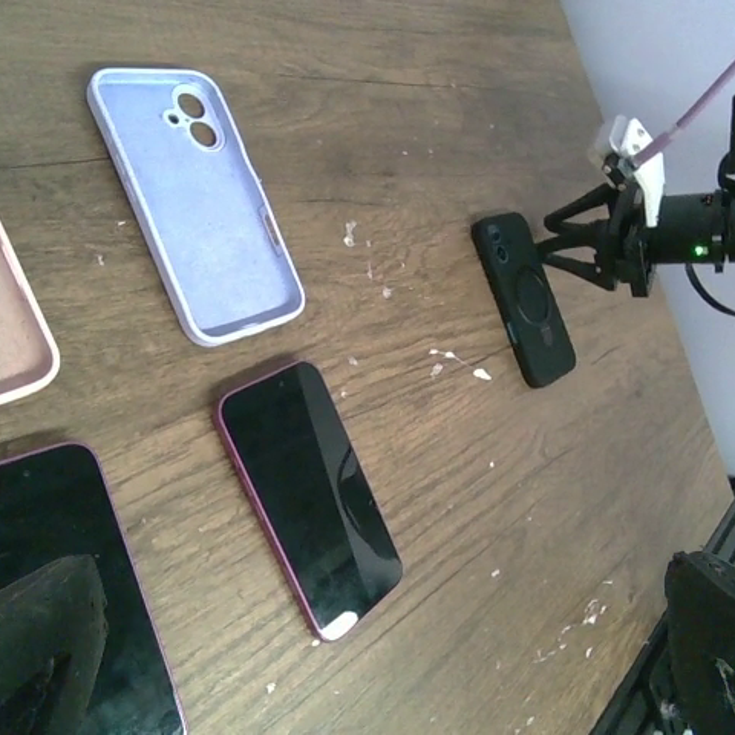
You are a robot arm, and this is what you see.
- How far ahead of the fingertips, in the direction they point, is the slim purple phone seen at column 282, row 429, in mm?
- 213 millimetres
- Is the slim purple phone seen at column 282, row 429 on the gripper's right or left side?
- left
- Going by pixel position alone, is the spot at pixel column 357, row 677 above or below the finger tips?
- below
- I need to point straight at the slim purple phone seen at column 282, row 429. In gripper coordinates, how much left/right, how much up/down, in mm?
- left 53 millimetres, down 94 millimetres
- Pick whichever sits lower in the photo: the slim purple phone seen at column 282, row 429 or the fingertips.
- the fingertips
